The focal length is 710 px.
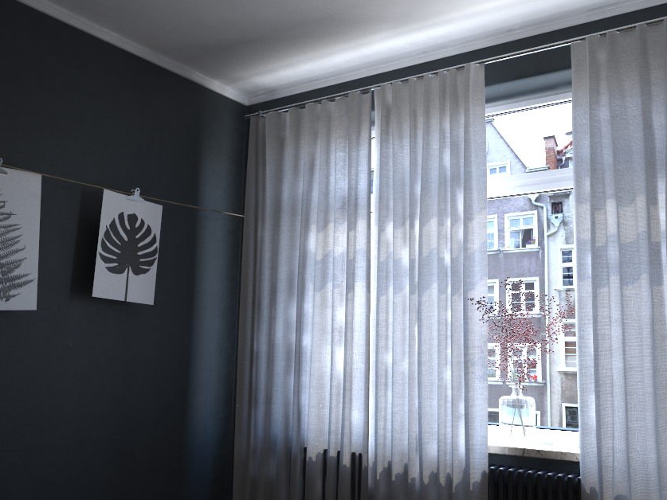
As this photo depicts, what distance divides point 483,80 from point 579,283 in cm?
117

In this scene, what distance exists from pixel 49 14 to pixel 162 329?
5.88 ft

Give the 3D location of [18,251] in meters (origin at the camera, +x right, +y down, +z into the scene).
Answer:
(-1.47, 0.01, 3.30)

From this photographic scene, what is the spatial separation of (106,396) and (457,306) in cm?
191

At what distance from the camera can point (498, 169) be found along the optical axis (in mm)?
3951

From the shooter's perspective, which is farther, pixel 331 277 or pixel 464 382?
pixel 331 277

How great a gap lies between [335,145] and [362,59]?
54 cm

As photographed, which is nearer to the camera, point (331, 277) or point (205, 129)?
point (331, 277)

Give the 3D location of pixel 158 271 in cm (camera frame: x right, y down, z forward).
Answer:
(-101, 12, 411)

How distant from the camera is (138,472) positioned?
389 cm

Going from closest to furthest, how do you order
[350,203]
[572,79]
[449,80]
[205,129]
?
[572,79] → [449,80] → [350,203] → [205,129]

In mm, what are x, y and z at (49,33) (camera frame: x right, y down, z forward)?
(-1451, -1111, 3628)

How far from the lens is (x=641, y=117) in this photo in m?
3.18

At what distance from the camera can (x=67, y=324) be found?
3.59m

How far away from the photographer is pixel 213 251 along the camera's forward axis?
449 centimetres

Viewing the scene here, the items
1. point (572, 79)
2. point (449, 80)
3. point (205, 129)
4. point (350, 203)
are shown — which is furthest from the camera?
point (205, 129)

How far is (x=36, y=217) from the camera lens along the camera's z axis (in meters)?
3.39

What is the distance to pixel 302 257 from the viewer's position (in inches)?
163

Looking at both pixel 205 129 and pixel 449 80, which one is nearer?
pixel 449 80

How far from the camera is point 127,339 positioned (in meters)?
3.89

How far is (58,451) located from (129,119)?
72.0 inches

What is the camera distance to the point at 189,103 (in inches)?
174

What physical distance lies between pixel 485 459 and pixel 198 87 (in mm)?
2805
